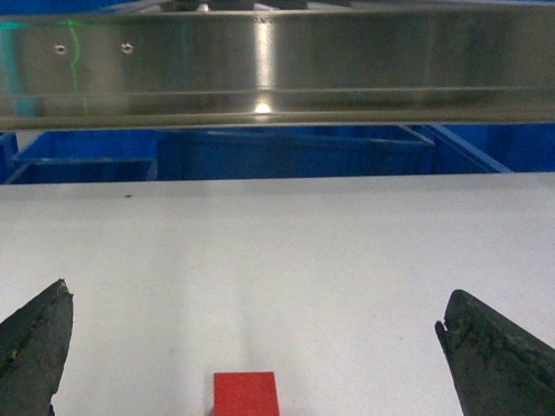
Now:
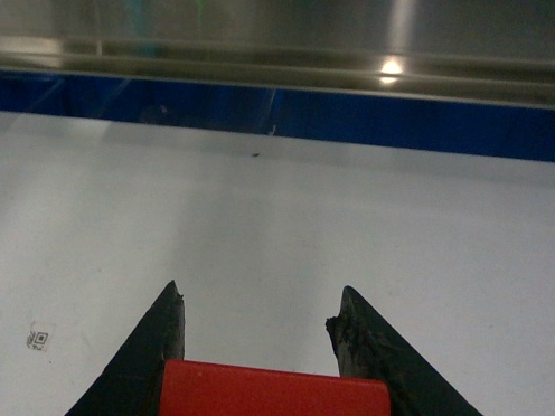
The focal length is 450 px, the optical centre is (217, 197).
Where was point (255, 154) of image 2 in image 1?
[128, 196]
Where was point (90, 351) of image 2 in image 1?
out of view
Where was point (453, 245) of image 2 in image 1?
[298, 239]
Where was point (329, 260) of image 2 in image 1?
[198, 263]
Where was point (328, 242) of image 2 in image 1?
[196, 250]
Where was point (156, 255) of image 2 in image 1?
[37, 283]
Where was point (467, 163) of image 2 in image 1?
[303, 184]
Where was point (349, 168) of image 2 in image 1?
[210, 196]
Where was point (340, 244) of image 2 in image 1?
[207, 251]
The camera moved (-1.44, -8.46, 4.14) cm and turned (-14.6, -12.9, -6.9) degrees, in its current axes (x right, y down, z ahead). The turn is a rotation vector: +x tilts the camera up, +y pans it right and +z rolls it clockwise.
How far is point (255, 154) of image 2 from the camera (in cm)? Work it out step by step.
Match in image 1: (128, 196)
Lens distortion: small
Without the rotation = (128, 196) rotated by (14.6, 12.9, 6.9) degrees = (237, 75)
Shift in y = 75 − 154 = -79 px
Pixels from centre = 75 − 197 = -122 px
Depth = (focal length × move down − pixels from centre × move ahead) ÷ shift = (450 × (-8.46) − (-122) × 4.14) ÷ (-79) = (-3807 − (-505.08)) ÷ (-79) = -3301.92 ÷ (-79) = 41.8 cm
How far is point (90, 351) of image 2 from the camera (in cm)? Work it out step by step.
Match in image 1: out of view, so can't triangulate
Estimated depth ≈ 29.9 cm
